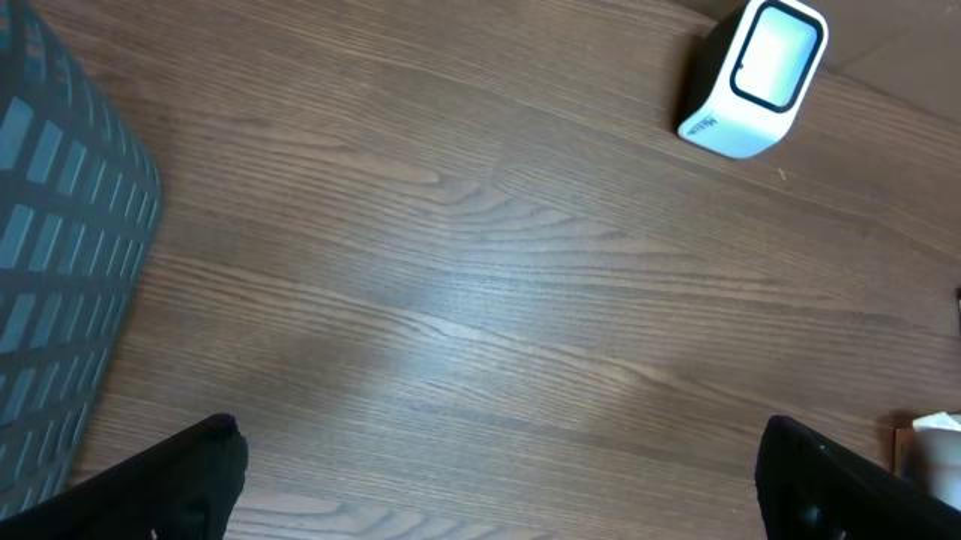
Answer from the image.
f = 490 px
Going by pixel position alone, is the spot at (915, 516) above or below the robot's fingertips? below
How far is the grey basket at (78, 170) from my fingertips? 24 cm
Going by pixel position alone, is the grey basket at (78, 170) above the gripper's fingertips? yes
